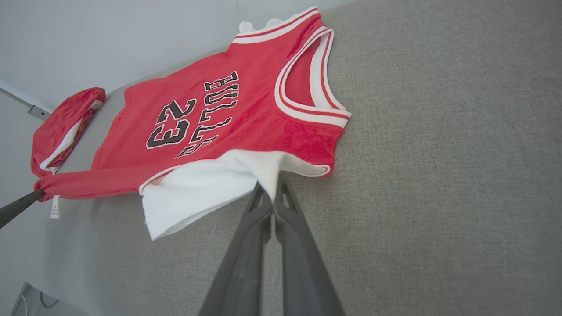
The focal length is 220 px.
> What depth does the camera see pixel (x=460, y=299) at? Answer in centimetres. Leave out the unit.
13.3
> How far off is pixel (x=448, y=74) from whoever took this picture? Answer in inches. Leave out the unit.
7.7
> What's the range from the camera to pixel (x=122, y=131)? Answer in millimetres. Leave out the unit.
369
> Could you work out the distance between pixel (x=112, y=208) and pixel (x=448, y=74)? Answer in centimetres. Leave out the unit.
43.6
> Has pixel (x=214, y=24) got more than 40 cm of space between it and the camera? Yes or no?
Yes.
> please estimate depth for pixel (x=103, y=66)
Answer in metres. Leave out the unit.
0.700
